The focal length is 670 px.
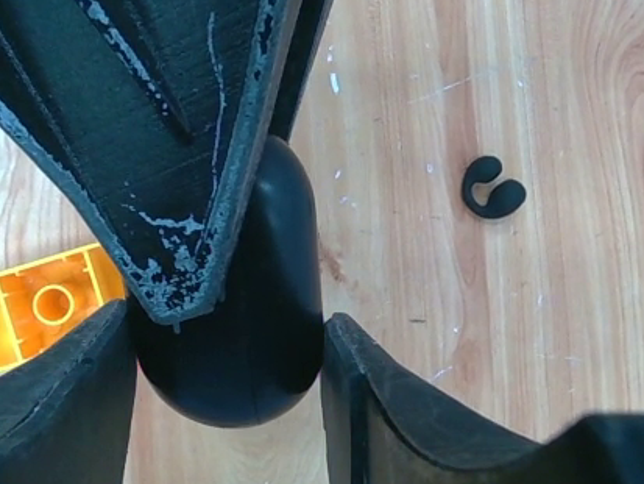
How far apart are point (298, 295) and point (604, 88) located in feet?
0.77

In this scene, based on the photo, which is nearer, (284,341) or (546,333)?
(284,341)

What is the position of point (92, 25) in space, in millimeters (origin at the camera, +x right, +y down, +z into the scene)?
(-30, -28, 84)

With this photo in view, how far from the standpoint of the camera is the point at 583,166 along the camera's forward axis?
0.31 m

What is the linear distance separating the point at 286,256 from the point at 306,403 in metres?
0.16

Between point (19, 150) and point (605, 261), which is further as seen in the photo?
point (605, 261)

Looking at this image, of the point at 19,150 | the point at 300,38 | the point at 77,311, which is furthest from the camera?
the point at 19,150

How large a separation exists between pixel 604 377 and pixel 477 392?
2.33 inches

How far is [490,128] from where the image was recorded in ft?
0.97

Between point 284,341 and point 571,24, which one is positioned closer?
point 284,341

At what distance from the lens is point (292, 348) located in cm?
13.1

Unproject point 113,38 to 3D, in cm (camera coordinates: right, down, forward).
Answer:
(-2.7, -2.7, 8.5)

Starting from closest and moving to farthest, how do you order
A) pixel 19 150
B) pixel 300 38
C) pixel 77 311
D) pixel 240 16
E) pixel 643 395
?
pixel 240 16, pixel 300 38, pixel 77 311, pixel 19 150, pixel 643 395

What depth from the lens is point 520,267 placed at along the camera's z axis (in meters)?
0.30

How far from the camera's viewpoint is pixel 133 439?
0.26m

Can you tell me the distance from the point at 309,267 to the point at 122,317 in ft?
0.13

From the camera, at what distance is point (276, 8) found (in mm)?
83

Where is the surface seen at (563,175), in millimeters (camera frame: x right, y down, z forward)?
(105, -29, 304)

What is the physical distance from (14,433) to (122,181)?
35 millimetres

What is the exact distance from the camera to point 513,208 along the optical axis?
0.940ft

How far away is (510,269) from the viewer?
0.975 feet

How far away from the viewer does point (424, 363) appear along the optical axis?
287mm

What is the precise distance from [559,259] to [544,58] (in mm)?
89
